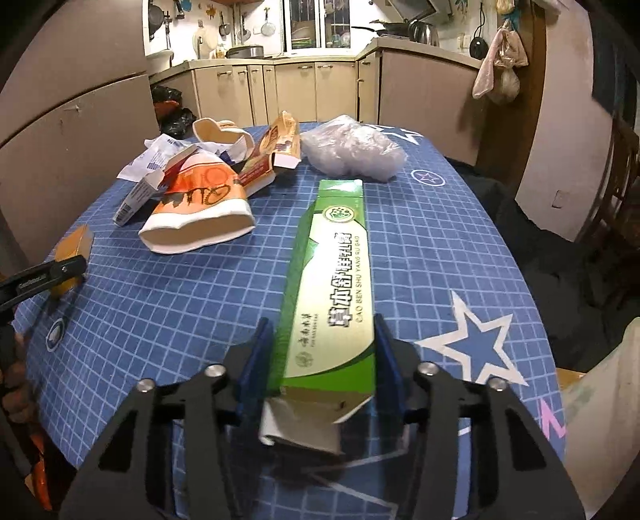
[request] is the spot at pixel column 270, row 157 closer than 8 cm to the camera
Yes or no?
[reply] No
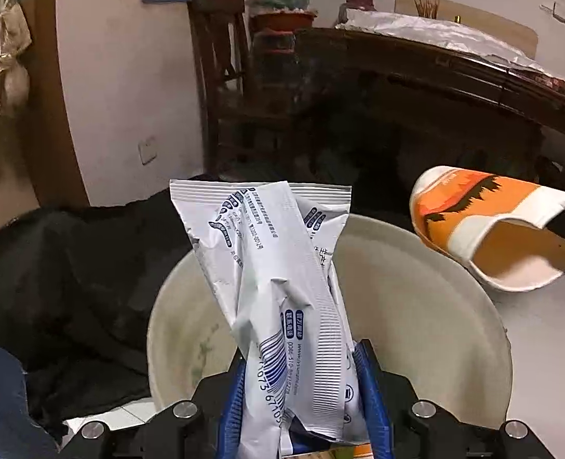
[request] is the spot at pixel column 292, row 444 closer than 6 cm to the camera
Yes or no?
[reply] No
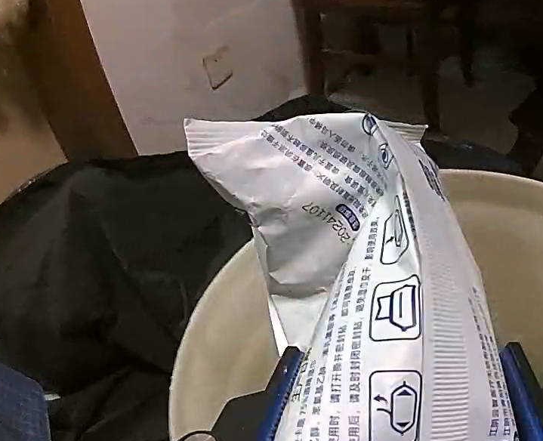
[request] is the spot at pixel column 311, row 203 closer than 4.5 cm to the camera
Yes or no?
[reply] No
